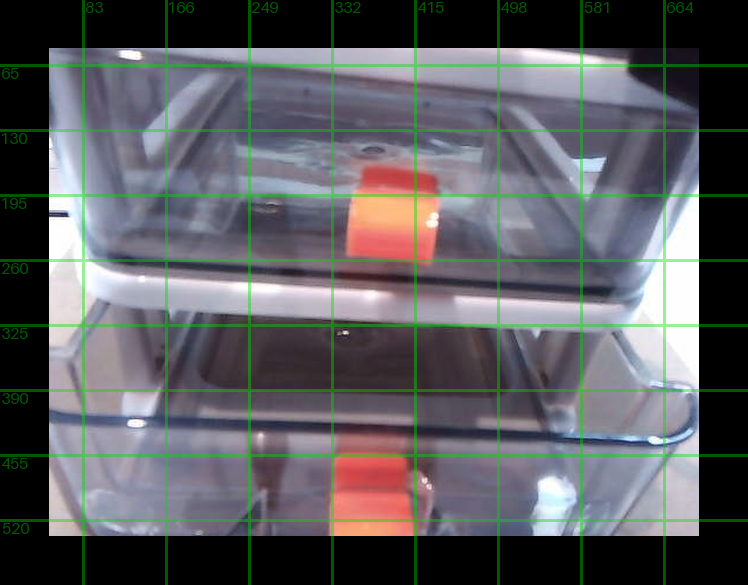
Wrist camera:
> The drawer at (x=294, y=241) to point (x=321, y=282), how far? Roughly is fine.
1 centimeter
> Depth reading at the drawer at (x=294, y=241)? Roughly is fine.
10 centimeters
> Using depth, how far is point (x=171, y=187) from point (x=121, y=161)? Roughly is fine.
1 centimeter
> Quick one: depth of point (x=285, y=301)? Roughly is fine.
11 centimeters
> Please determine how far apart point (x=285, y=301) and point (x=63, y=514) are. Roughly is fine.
8 centimeters
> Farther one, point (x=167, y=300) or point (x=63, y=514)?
point (x=63, y=514)
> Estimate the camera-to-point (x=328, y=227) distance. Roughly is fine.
10 centimeters
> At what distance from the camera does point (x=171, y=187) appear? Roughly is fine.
10 centimeters
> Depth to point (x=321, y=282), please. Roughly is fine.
11 centimeters
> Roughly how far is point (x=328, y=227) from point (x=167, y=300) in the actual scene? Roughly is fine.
3 centimeters
